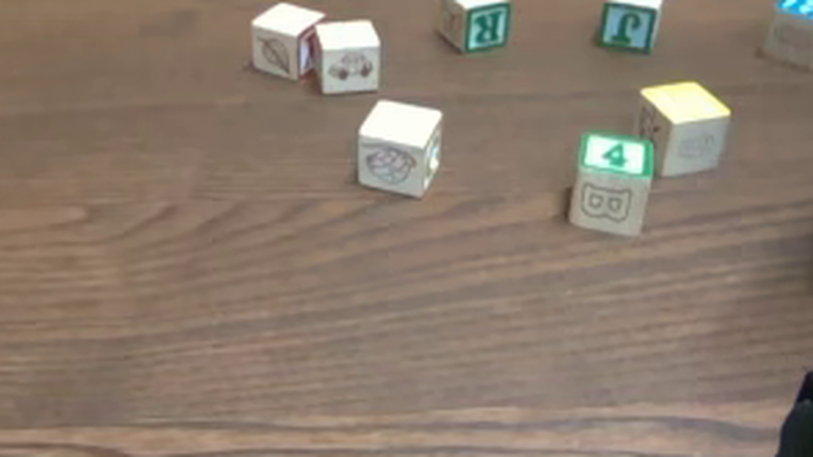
- i need the depth for the pale cream cube located at 400,128
(Unit: cm) Use a full sentence.
- In camera coordinates, the pale cream cube located at 400,128 has a depth of 39.5 centimetres.
- Would a 6 centimetres slot accommodate the pale cream cube located at 400,128 widthwise? Return a boolean.
- True
- What distance separates the teal-faced cube located at 475,6 from the pale cream cube located at 400,128 in cm? Use a full sentence.
- The distance of the teal-faced cube located at 475,6 from the pale cream cube located at 400,128 is about 13.8 centimetres.
